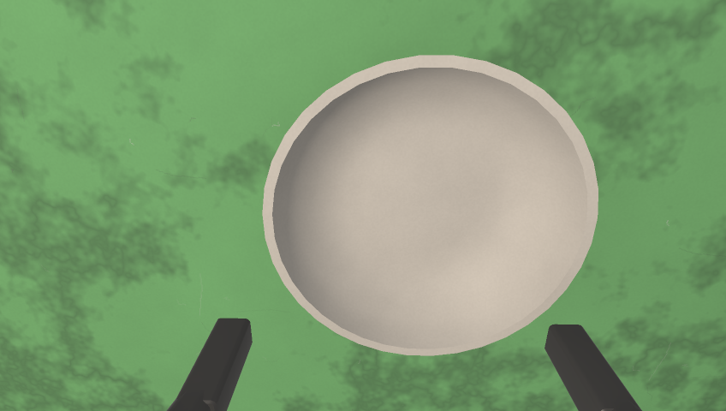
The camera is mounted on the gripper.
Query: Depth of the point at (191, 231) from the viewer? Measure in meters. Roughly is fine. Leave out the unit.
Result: 0.16
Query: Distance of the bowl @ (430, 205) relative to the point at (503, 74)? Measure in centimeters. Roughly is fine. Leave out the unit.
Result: 5
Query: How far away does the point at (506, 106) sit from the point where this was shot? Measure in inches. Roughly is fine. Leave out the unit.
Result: 5
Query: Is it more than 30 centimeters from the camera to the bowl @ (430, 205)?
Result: no
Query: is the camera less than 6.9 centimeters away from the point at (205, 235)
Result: no
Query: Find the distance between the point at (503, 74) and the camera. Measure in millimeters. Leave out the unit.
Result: 111
